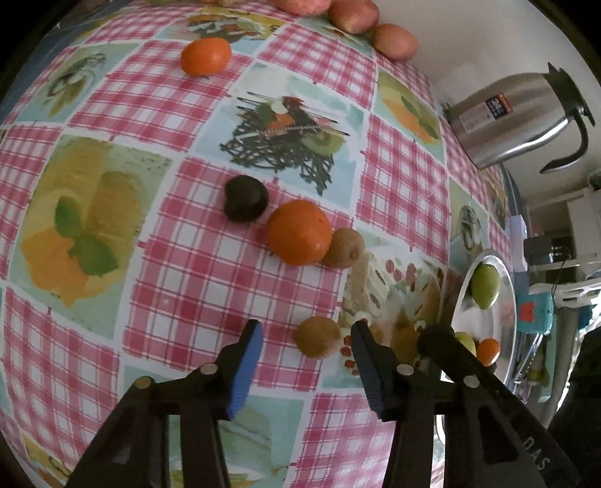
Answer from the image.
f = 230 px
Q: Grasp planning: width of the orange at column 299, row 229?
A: 0.033 m
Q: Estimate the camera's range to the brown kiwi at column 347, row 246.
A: 0.128 m
